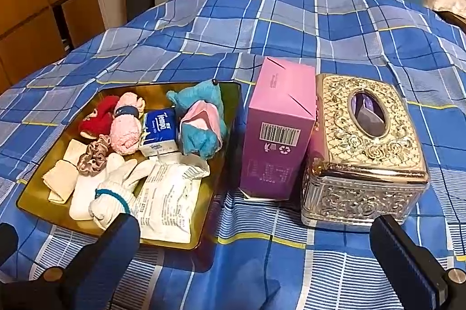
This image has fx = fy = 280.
I'm curious how wide the purple carton at pixel x=279, y=129 is. I need it in metres.
Answer: Around 0.056 m
Before I go further, how long is the purple carton at pixel x=279, y=129 (metres)?
Answer: Around 0.149 m
I'm trying to figure out if the ornate metal tissue box at pixel x=364, y=148 or the tray at pixel x=41, y=192 is closer to the camera. Which?
Answer: The ornate metal tissue box
What's the camera's distance to the purple carton at pixel x=279, y=129 (metres)?
Answer: Around 0.240 m
